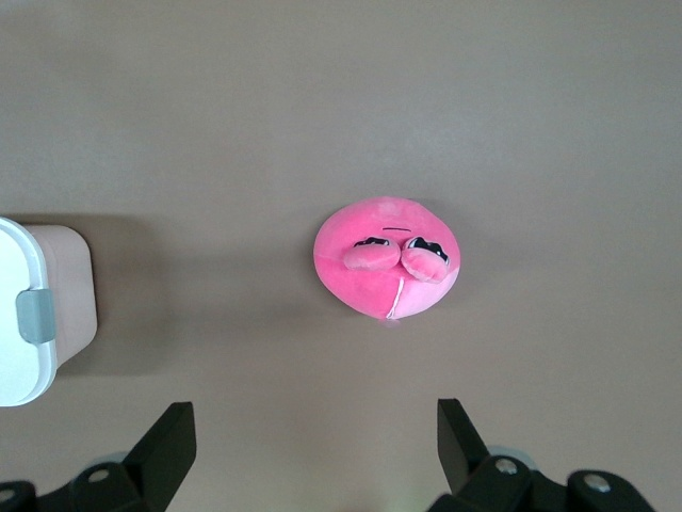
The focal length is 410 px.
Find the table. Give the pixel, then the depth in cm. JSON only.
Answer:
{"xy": [320, 106], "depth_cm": 58.4}

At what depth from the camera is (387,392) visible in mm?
652

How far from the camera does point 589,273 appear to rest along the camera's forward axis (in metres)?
0.610

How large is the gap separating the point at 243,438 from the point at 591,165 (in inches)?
26.77

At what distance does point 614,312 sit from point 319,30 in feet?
1.960

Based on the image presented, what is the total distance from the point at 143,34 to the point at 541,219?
0.628m

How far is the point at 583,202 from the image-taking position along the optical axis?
59.4 centimetres

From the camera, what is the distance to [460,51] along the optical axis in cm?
56.6

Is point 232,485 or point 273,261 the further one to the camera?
point 232,485

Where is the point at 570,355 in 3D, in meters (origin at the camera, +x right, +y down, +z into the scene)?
(0.351, 0.151, 0.632)

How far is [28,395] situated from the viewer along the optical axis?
0.510 meters

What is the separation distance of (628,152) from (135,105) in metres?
0.709

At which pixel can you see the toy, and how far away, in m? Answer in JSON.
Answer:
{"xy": [386, 256], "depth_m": 0.436}

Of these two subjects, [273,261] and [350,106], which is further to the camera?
[273,261]

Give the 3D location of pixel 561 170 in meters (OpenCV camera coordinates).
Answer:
(0.312, -0.126, 0.588)

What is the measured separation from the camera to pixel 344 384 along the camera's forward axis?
653 millimetres

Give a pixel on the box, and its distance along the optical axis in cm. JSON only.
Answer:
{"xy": [37, 315], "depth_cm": 41.5}

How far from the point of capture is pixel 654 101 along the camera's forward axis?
56.8 cm

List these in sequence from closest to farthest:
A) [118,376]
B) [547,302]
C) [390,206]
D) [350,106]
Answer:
[390,206], [350,106], [547,302], [118,376]

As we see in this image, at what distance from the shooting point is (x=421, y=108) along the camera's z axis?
1.902ft
